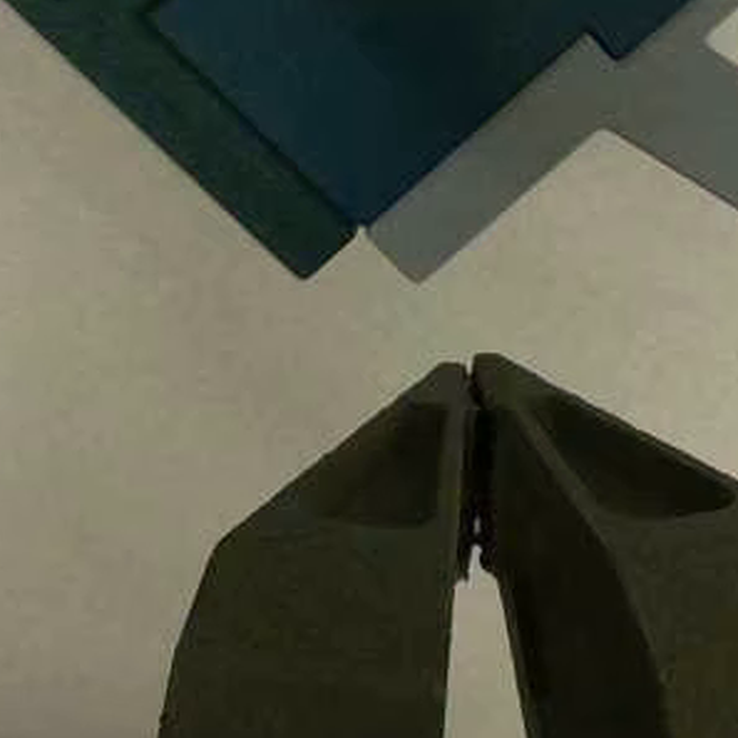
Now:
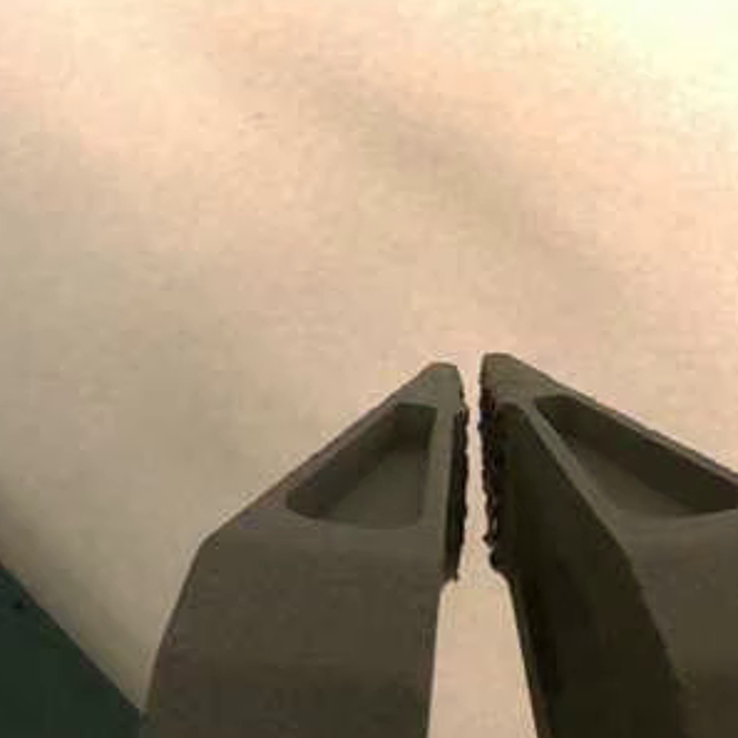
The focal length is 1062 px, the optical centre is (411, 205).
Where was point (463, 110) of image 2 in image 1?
out of view
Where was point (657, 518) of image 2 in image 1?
on the gripper
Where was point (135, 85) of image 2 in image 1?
out of view
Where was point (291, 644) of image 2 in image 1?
on the gripper
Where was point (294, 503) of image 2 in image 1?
on the gripper
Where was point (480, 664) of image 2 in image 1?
out of view
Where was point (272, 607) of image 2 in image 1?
on the gripper
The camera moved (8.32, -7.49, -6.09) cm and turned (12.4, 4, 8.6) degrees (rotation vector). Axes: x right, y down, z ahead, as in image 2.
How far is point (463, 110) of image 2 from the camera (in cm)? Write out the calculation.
In image 1: out of view, so can't triangulate
Depth ≈ 28.2 cm
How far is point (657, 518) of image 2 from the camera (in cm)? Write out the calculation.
In image 1: it moves with the camera, so can't triangulate
Depth ≈ 8.9 cm
